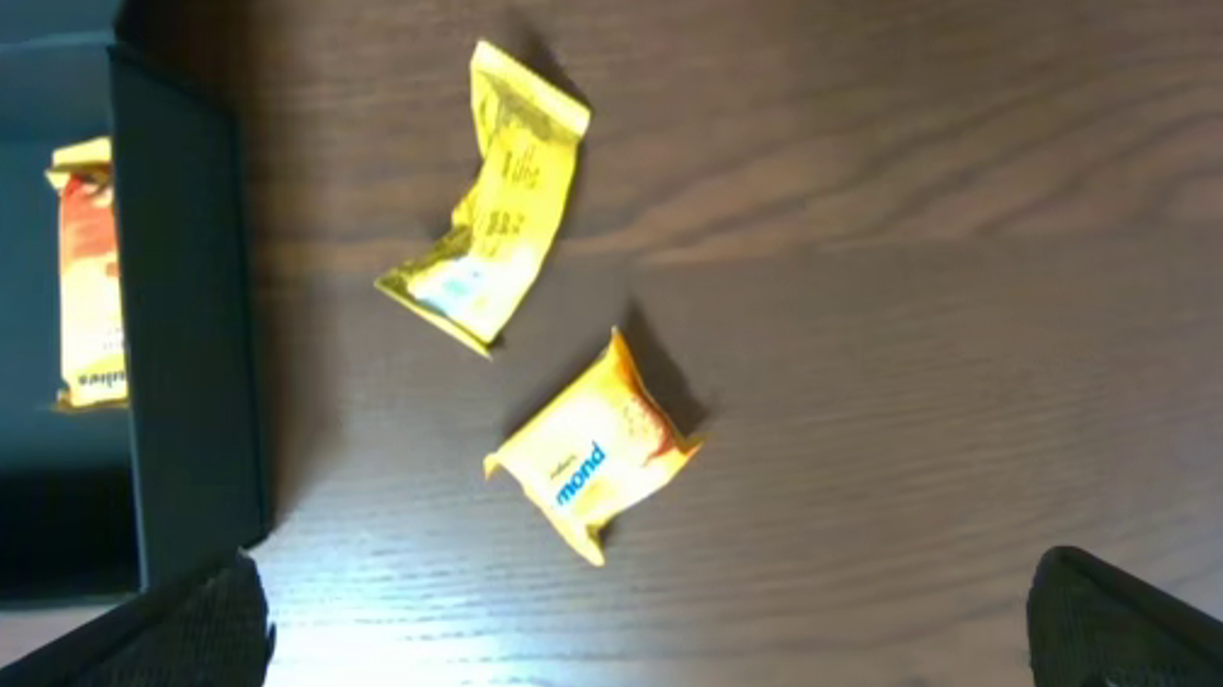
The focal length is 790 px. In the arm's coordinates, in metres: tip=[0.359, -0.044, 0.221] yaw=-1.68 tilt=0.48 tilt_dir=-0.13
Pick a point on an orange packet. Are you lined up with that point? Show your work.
Orange packet: pixel (593, 445)
Spot straight below the gripper: (632, 443)
Error right in the picture ≈ -0.015 m
Error up in the picture ≈ -0.001 m
Picture right, in the arm's axes = (cos(yaw), sin(yaw)) = (cos(-1.68), sin(-1.68)) = (-0.109, -0.994)
Picture up, in the arm's axes = (-sin(yaw), cos(yaw)) = (0.994, -0.109)
Move = error right × picture right + error up × picture up = -0.015 × (-0.109, -0.994) + (-0.001) × (0.994, -0.109) = (0.001, 0.015) m
New position = tip + move = (0.359, -0.044) + (0.001, 0.015) = (0.360, -0.029) m
Length of the move = √(0.001² + 0.015²) = 0.015 m
Lined up (within 0.02 m)? 0.015 < 0.02, so yes
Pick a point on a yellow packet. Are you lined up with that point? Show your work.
Yellow packet: pixel (493, 197)
Spot straight below the gripper: (632, 443)
Error right in the picture ≈ -0.052 m
Error up in the picture ≈ 0.092 m
Picture right, in the arm's axes = (cos(yaw), sin(yaw)) = (cos(-1.68), sin(-1.68)) = (-0.109, -0.994)
Picture up, in the arm's axes = (-sin(yaw), cos(yaw)) = (0.994, -0.109)
Move = error right × picture right + error up × picture up = -0.052 × (-0.109, -0.994) + 0.092 × (0.994, -0.109) = (0.097, 0.042) m
New position = tip + move = (0.359, -0.044) + (0.097, 0.042) = (0.456, -0.002) m
Length of the move = √(0.097² + 0.042²) = 0.106 m
Lined up (within 0.02 m)? 0.106 ≥ 0.02, so no
